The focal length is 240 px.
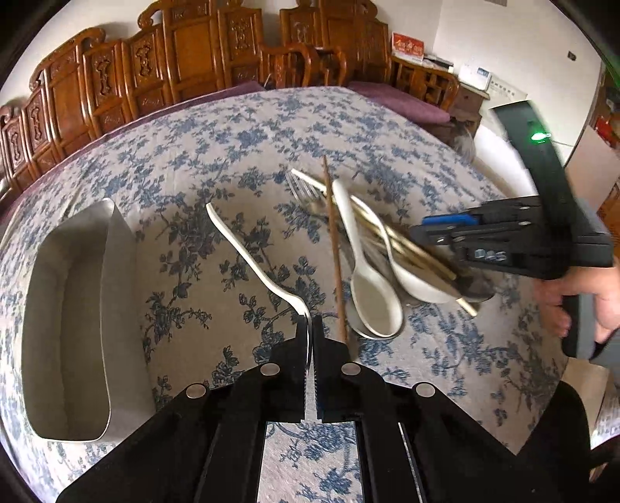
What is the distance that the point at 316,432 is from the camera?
12.3cm

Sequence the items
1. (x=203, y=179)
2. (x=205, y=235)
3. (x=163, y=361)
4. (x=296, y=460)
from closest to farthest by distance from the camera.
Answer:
(x=296, y=460)
(x=163, y=361)
(x=205, y=235)
(x=203, y=179)

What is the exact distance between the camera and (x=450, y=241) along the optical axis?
155 mm

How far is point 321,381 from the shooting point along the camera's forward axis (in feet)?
0.248

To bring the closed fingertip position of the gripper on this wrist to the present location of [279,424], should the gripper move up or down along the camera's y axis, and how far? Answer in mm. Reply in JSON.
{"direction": "down", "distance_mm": 67}

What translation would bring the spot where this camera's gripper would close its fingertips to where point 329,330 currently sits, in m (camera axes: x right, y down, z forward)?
(0.015, 0.013, 0.034)

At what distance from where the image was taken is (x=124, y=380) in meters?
0.096

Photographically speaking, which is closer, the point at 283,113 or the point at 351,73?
the point at 283,113

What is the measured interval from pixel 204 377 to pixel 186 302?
6.1cm

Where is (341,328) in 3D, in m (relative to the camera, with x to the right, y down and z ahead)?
(0.022, 0.045, 0.161)

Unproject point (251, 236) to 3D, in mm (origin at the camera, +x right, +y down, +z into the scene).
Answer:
(-52, -24, 209)

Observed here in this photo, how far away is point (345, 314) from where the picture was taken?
168mm

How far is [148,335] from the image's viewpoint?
0.149 meters

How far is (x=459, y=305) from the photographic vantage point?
0.180 m

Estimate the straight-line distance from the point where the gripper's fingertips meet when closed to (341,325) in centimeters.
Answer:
4.0

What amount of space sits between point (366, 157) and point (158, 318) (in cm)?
31.2

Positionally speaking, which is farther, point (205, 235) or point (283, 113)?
point (283, 113)

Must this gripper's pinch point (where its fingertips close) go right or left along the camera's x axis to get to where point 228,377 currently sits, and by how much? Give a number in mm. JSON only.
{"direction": "left", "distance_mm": 54}

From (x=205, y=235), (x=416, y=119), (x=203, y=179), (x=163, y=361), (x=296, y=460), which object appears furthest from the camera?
(x=416, y=119)

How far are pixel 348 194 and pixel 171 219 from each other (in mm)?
183

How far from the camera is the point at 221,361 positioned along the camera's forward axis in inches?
5.74

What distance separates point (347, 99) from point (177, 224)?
0.506 m

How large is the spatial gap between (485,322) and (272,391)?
200 millimetres

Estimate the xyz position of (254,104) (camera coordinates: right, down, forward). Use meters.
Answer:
(-0.120, -0.345, 0.424)

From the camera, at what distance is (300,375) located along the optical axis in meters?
0.079

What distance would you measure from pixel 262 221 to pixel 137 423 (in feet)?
0.651

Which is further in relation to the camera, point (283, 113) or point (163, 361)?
point (283, 113)
